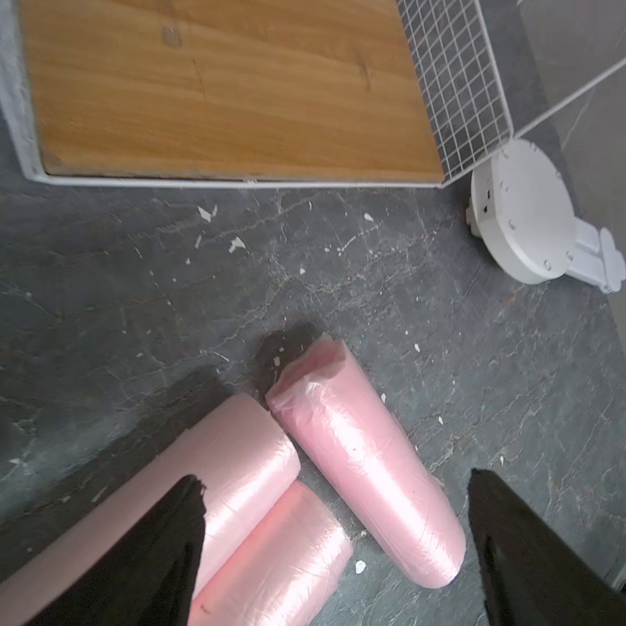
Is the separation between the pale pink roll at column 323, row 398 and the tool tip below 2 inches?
no
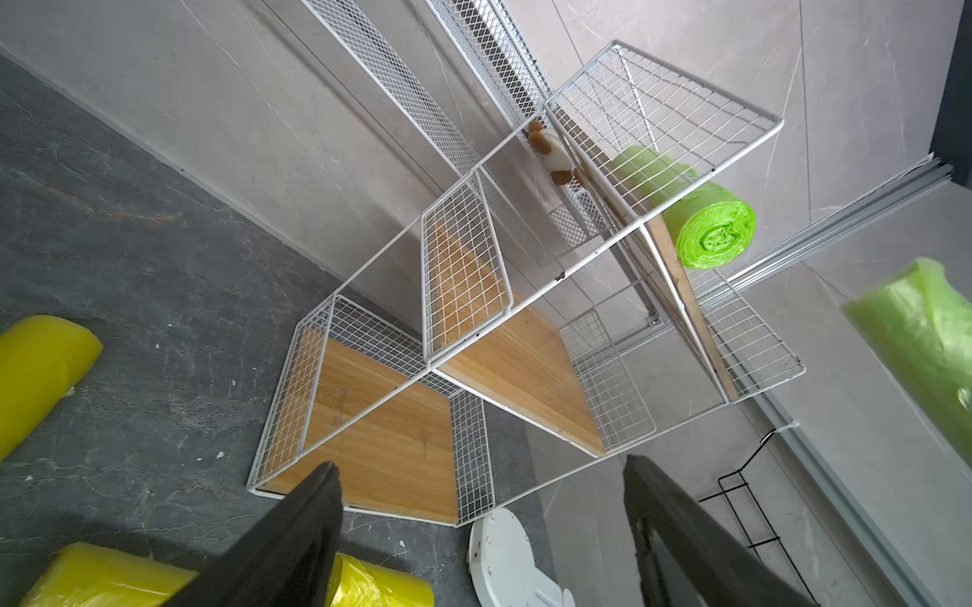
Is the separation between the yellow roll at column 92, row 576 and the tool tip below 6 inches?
no
